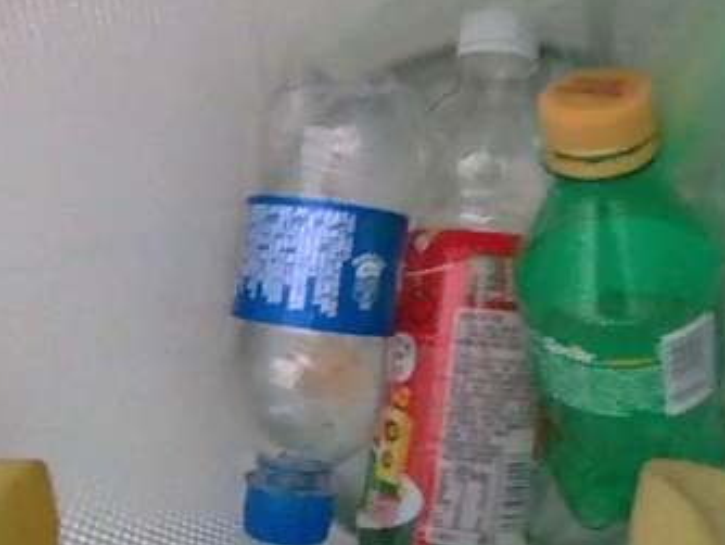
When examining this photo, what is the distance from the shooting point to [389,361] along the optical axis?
301mm

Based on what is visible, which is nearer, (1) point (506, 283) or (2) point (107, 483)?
(2) point (107, 483)

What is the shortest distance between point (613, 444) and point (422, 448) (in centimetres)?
6.6

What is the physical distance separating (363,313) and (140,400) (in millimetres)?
76

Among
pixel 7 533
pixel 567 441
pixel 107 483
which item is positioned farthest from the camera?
pixel 567 441

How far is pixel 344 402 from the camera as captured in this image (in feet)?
0.957

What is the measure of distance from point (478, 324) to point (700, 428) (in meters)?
0.075

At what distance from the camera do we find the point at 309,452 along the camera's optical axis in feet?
0.963

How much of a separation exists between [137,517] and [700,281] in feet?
0.572

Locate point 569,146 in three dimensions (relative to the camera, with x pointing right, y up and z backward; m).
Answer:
(0.056, 0.034, -0.229)

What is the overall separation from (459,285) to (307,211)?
0.059m

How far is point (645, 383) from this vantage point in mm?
248

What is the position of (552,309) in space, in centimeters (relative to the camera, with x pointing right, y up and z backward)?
(5.6, -1.0, -25.4)

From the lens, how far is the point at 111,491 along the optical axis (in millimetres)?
246

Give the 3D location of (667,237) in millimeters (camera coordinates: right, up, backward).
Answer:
(85, 10, -241)

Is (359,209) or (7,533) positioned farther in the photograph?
(359,209)

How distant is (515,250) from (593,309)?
47mm

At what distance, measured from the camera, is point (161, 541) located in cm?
25.4

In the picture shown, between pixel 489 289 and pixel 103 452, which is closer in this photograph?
pixel 103 452

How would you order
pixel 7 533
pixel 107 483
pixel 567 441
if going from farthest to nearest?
pixel 567 441
pixel 107 483
pixel 7 533

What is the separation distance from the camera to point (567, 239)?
24.8cm

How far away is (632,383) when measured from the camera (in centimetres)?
24.8

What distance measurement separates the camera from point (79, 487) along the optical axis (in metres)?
0.236
